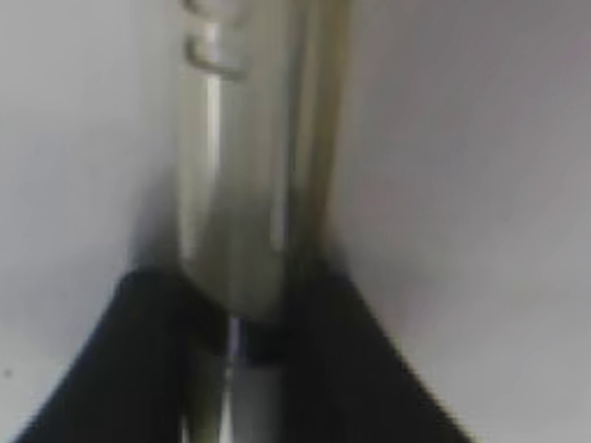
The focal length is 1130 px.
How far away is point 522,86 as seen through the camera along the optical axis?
10.9cm

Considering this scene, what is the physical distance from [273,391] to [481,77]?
40 millimetres

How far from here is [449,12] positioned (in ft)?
0.34

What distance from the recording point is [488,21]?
104 millimetres

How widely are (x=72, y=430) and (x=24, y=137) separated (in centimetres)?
3.4

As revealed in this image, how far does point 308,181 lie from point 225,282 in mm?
13

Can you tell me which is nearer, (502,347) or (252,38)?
(252,38)

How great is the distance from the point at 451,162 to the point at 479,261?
0.01 meters

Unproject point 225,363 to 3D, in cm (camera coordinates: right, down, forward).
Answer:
(-0.7, 1.4, 11.9)

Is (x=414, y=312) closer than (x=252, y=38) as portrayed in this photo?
No

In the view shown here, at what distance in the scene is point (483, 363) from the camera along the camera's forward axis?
129mm

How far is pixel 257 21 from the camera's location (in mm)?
102

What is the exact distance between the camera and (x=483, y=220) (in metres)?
0.12

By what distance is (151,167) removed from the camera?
0.369ft

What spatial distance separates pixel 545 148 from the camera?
113 mm

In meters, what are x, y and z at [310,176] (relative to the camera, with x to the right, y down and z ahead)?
(0.001, -0.004, 0.113)

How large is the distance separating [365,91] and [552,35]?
0.059 ft

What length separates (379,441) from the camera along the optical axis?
8.9 cm

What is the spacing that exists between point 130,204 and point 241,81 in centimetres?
1.9

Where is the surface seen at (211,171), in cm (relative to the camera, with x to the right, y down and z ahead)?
(-0.8, -0.5, 11.0)
